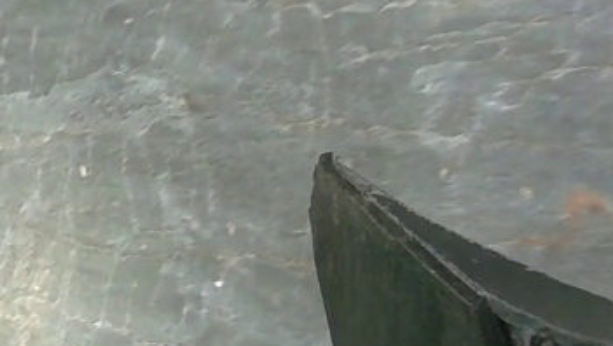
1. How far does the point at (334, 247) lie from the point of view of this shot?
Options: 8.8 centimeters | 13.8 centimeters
13.8 centimeters
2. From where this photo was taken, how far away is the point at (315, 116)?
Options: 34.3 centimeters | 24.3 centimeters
34.3 centimeters
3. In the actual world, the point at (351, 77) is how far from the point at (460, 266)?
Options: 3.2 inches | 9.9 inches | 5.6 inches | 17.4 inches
9.9 inches
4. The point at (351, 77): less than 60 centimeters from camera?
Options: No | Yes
Yes
